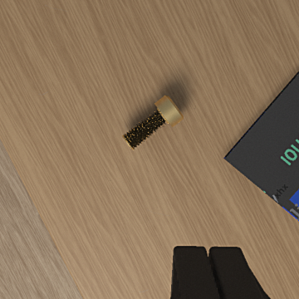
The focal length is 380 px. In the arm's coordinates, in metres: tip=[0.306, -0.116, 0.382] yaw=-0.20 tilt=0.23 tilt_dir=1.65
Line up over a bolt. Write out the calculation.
Bolt: at (154, 121)
Where the gripper would land: (175, 159)
Error right in the picture ≈ -0.024 m
Error up in the picture ≈ 0.041 m
Picture right, in the arm's axes = (cos(yaw), sin(yaw)) = (cos(-0.20), sin(-0.20)) = (0.980, -0.199)
Picture up, in the arm's axes = (-sin(yaw), cos(yaw)) = (0.199, 0.980)
Move = error right · picture right + error up · picture up = -0.024 · (0.980, -0.199) + 0.041 · (0.199, 0.980) = (-0.015, 0.045) m
New position = tip + move = (0.306, -0.116) + (-0.015, 0.045) = (0.291, -0.071) m
Distance to move = √((-0.015)² + 0.045²) = 0.047 m
Lined up to begin with (within 0.02 m)? 0.047 ≥ 0.02, so no
